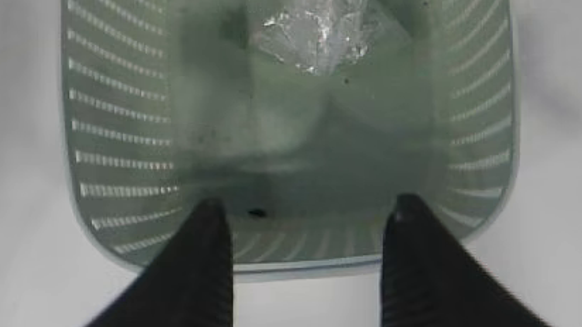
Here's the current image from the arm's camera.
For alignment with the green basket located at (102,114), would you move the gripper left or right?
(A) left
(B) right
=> (A) left
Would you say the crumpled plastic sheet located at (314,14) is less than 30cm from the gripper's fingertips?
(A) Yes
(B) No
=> (A) Yes
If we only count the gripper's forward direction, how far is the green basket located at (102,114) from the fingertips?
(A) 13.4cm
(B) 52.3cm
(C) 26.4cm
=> (A) 13.4cm
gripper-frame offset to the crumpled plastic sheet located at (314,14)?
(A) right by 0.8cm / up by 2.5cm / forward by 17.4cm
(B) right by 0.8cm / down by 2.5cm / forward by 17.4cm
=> (B) right by 0.8cm / down by 2.5cm / forward by 17.4cm
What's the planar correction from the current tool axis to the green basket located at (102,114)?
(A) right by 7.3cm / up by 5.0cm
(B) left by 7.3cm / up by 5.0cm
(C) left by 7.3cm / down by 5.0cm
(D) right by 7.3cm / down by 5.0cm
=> (C) left by 7.3cm / down by 5.0cm
